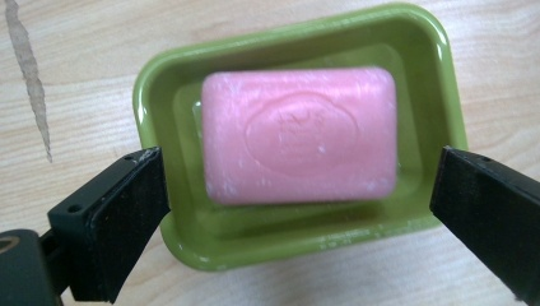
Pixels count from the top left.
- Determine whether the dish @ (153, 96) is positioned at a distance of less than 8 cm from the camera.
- No
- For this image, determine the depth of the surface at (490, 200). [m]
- I'd say 0.068 m.
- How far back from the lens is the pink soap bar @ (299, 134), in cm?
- That's 10.2 cm.
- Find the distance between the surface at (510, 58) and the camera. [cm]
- Close to 14.7 cm.
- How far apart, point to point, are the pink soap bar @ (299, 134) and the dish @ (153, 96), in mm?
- Around 62 mm.
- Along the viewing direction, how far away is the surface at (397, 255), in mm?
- Somewhere near 149 mm.
